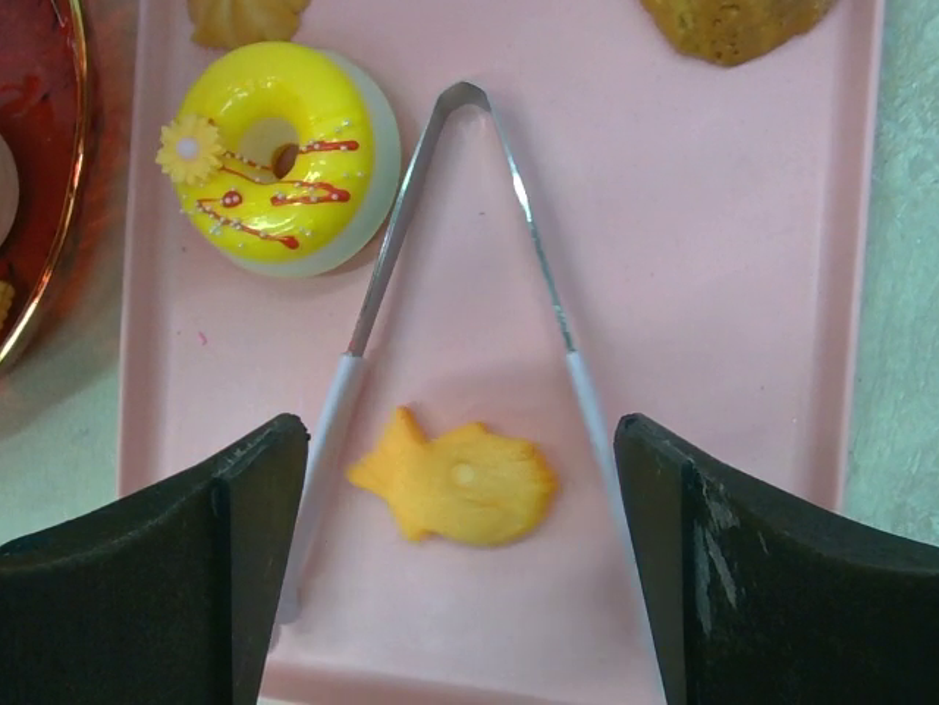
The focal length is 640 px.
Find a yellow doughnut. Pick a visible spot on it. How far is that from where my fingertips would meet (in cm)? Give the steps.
Where the fingertips would meet: pixel (459, 428), depth ≈ 15.0 cm
Yellow doughnut: pixel (283, 106), depth ≈ 17.9 cm
Ahead = object depth − fingertip depth = 17.9 − 15.0 = 2.9 cm
Right of the fingertips ≈ -5.0 cm
Down from the fingertips ≈ -8.8 cm
Total distance = √(ahead² + right² + down²) = √(2.9² + (-5.0)² + (-8.8)²) = 10.5 cm
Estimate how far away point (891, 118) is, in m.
0.178
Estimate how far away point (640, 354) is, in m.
0.191
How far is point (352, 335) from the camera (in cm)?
20.3
